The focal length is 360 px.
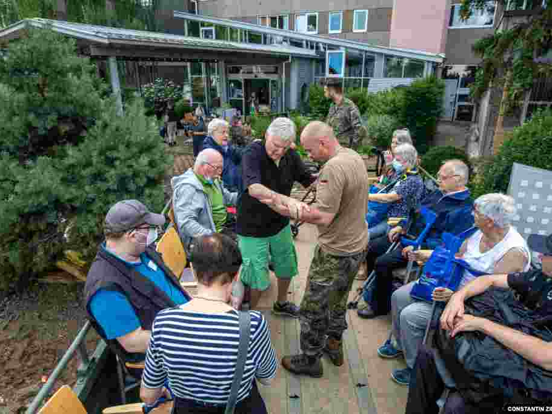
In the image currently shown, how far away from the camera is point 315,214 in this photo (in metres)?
2.50

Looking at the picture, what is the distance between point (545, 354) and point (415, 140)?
1253 centimetres

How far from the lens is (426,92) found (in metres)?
12.8

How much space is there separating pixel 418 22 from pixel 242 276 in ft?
69.0

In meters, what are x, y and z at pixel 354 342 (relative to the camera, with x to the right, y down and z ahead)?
(0.74, 1.28, 3.39)

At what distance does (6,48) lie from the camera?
14.6 ft

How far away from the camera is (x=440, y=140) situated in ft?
48.1

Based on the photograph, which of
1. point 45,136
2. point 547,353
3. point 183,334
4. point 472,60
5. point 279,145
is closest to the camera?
point 183,334

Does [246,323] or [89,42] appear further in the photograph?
[89,42]

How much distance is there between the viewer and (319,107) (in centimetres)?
1654

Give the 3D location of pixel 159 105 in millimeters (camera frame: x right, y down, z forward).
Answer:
(-5035, -4359, 15613)

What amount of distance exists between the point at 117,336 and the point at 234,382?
85 cm

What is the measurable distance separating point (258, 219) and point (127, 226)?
4.24 ft

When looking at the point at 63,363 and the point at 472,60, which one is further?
the point at 472,60

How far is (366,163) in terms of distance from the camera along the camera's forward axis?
383 inches

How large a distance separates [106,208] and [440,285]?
4.04m

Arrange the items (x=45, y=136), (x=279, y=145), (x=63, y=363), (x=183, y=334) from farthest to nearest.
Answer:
1. (x=45, y=136)
2. (x=279, y=145)
3. (x=63, y=363)
4. (x=183, y=334)

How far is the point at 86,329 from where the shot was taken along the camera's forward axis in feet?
8.05

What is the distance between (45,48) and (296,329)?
14.5 feet

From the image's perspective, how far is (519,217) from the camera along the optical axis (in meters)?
3.66

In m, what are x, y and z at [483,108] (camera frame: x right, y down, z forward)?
(6.96, -3.29, 12.00)

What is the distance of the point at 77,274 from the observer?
5.57 meters

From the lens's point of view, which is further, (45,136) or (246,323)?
(45,136)
